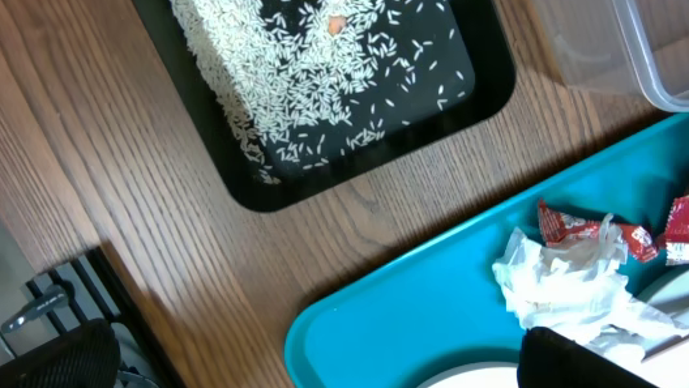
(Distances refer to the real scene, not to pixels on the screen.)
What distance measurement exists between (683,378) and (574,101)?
22.5 cm

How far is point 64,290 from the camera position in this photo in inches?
11.64

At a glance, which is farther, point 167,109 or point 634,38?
point 167,109

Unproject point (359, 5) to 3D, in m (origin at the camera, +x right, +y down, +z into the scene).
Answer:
(0.009, -0.122, 0.275)

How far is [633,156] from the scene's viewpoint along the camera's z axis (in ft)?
0.982

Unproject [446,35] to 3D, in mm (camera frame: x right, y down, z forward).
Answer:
(67, -103, 281)

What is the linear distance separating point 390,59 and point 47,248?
0.958 feet

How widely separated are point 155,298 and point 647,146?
1.220 feet

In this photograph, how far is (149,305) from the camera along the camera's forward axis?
0.324m

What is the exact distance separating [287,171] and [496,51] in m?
0.154

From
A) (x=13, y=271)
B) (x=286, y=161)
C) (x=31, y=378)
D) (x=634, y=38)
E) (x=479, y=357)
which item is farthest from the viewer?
(x=13, y=271)

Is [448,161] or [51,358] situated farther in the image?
[448,161]

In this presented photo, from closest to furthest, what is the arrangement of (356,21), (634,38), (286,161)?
(634,38) < (356,21) < (286,161)

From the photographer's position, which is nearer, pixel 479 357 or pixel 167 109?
pixel 167 109

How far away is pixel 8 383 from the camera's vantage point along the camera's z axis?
61 millimetres

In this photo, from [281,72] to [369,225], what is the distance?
12.5 centimetres

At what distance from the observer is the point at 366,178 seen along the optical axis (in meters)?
0.306

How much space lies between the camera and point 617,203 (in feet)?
1.005

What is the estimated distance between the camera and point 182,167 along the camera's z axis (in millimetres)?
300

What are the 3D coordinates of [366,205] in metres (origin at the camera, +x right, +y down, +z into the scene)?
(0.015, 0.008, 0.310)

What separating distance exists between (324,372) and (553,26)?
0.966 feet

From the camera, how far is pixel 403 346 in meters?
0.333

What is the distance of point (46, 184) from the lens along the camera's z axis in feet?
0.986
